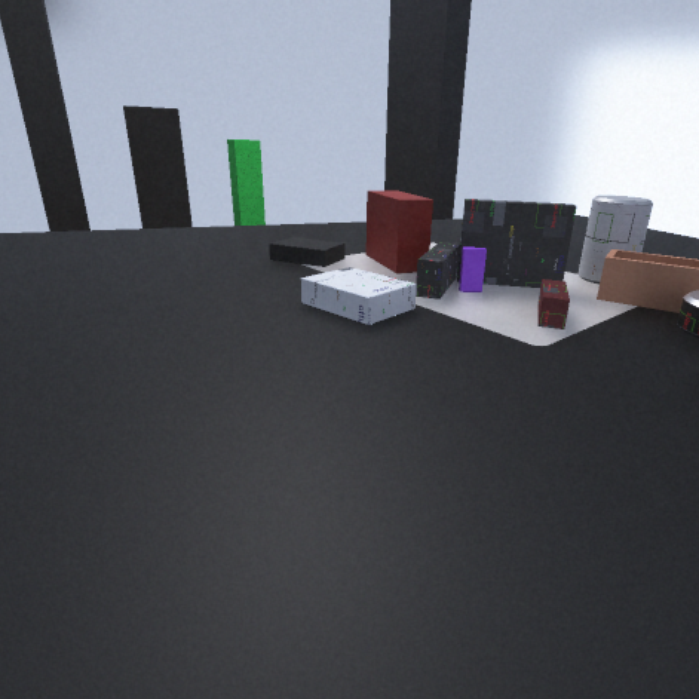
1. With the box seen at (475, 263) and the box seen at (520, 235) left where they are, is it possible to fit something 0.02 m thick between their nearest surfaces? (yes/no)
yes
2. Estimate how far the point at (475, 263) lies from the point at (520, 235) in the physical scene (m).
approx. 0.07 m
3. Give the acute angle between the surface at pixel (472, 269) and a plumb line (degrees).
approx. 0°
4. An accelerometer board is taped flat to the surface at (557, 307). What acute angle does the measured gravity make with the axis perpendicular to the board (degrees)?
approx. 89°
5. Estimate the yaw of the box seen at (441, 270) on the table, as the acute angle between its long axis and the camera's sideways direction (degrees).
approx. 68°
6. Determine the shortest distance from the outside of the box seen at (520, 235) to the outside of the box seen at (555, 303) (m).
approx. 0.08 m
